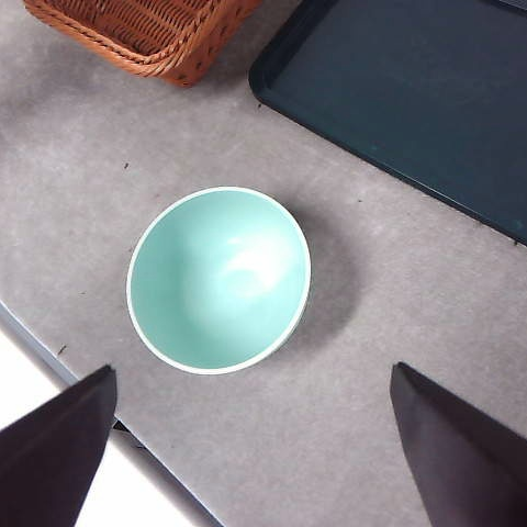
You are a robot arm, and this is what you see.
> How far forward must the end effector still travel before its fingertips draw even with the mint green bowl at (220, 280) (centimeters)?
Still 22.6 centimeters.
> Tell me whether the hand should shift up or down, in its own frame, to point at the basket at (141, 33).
For pointing at the basket at (141, 33), the required vertical shift in gripper coordinates is up.
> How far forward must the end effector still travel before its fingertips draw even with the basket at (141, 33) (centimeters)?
Still 39.2 centimeters.
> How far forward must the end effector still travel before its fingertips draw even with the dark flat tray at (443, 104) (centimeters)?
Still 26.8 centimeters.
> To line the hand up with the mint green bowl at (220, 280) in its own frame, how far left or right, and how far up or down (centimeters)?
The gripper should go 2.5 centimeters left and 7.0 centimeters down.
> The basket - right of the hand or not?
No
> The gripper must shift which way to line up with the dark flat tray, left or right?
Right, no doubt.
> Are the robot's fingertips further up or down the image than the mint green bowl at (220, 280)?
In the image, the robot's fingertips appear further down.
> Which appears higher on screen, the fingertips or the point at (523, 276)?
The point at (523, 276) is higher in the image.
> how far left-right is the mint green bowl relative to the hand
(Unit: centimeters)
Probably 2.5 centimeters left.
